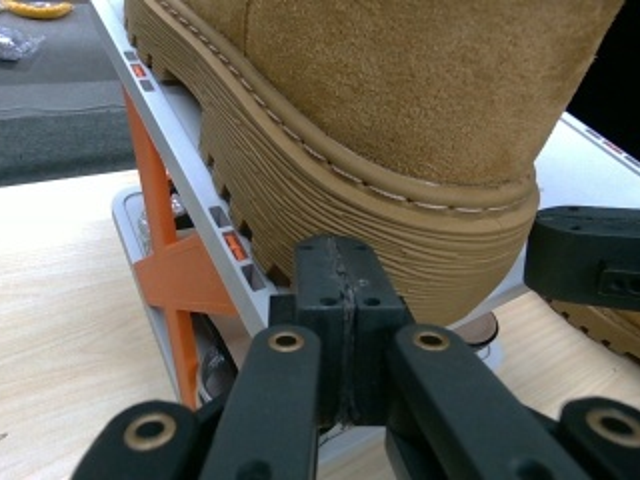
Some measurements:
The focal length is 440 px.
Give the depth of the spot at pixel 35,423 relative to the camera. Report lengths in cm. 23.6
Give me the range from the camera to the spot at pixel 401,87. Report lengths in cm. 10.5
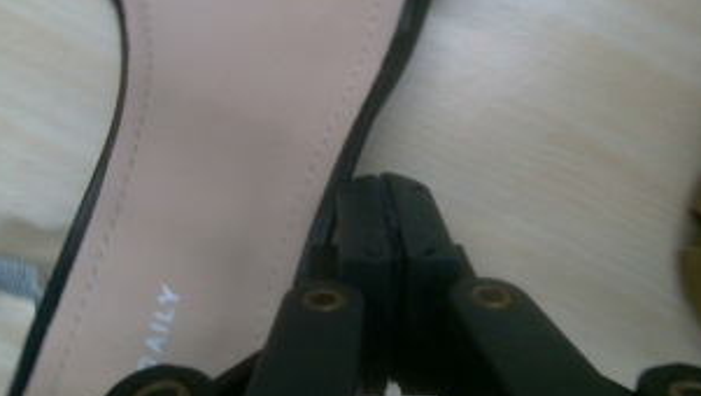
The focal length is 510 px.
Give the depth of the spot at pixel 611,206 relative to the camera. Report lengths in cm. 13.4
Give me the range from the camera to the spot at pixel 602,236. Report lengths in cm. 13.6
